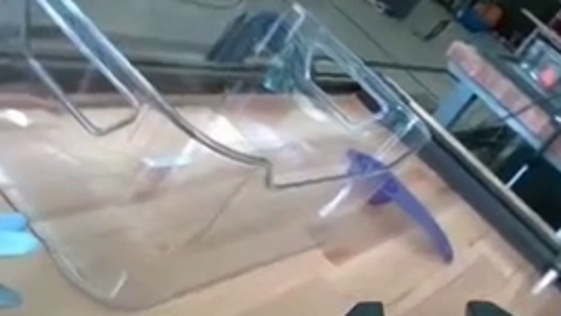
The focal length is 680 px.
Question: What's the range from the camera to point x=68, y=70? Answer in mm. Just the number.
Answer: 311

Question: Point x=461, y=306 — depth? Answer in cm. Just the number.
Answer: 53.9

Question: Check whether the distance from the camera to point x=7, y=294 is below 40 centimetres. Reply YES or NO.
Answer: YES

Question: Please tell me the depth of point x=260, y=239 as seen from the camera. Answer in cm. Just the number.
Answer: 44.5

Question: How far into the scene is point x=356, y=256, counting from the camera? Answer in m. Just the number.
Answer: 0.506

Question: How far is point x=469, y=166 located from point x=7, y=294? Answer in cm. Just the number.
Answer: 72.8

